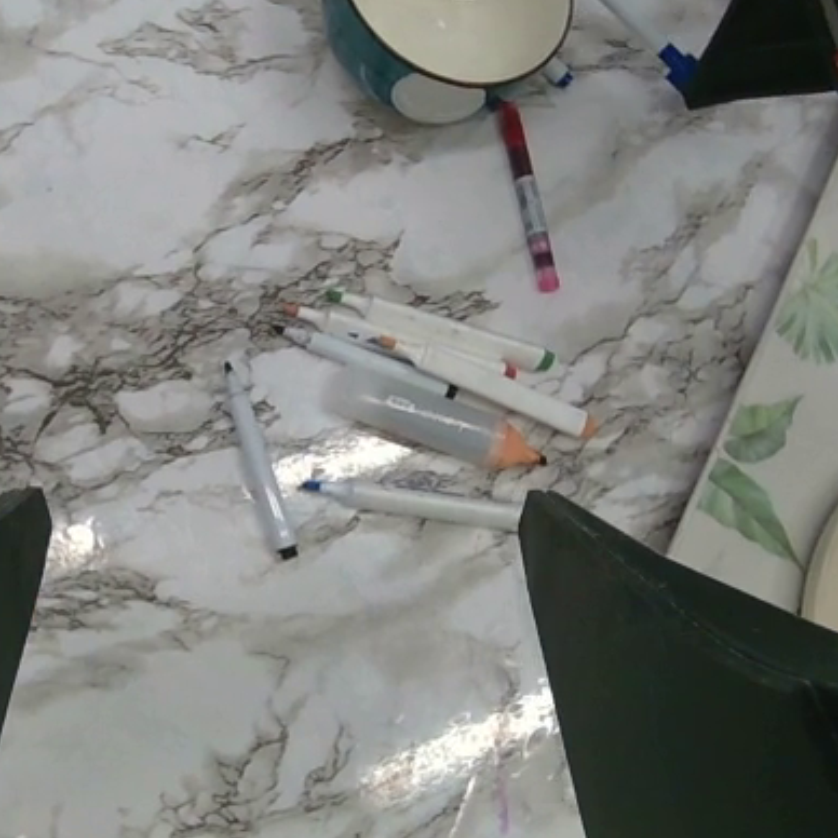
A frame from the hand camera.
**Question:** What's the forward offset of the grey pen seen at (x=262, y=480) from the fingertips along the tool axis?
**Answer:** 123 millimeters

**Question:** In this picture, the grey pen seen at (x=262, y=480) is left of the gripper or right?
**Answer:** left

